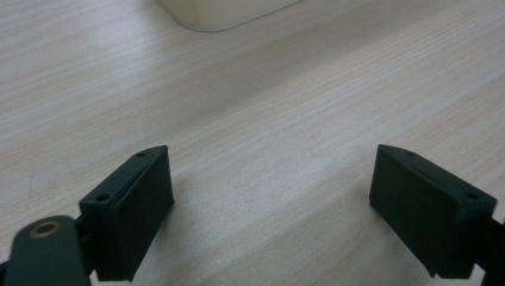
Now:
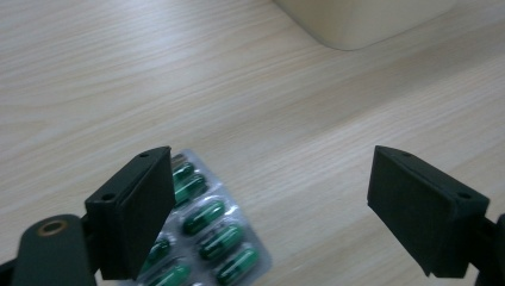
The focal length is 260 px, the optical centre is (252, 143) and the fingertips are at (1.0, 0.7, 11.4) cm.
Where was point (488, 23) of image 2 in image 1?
out of view
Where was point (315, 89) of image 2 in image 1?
[154, 86]
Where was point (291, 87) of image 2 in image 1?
[123, 85]
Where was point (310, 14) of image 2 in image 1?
out of view
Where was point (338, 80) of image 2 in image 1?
[190, 71]
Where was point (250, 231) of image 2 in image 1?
out of view
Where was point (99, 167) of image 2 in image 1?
out of view
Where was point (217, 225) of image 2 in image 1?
out of view
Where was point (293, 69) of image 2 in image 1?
[133, 61]
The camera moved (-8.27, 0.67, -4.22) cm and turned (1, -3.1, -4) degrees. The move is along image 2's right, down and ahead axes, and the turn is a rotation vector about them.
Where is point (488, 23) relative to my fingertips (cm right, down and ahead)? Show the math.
Match in image 1: out of view, so can't triangulate
Estimated depth ≈ 21.1 cm
Right of the camera ≈ 19.4 cm
Down from the camera ≈ -9.8 cm
Offset = (right, down, depth) − fingertips = (19.4, -9.8, 21.1) − (1.0, 0.7, 11.4) = (18.4, -10.5, 9.7) cm
Would closing now pinch that exact spot? no
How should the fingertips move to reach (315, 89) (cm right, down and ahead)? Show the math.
Match in image 1: (154, 86)
Lens distortion: small
Without the rotation = (154, 86) rotated by (-1, 3.1, 4) degrees = (174, 86)
Shift in x = 174 − 315 = -141 px
Pixels from centre = 174 − 252 = -78 px
Depth = (focal length × move right − pixels from centre × move ahead) / shift = (260 × (-8.27) − (-78) × (-4.22)) / (-141) = (-2150.2 − 329.16) / (-141) = -2479.36 / (-141) = 17.6 cm
Right of the camera = (x − centre x) × depth / focal length = (315 − 252) × 17.6 / 260 = 4.3 cm
Down from the camera = (y − centre y) × depth / focal length = (89 − 143) × 17.6 / 260 = -3.7 cm
Offset = (right, down, depth) − fingertips = (4.3, -3.7, 17.6) − (1.0, 0.7, 11.4) = (3.3, -4.4, 6.2) cm
Would closing now pinch that exact spot? no
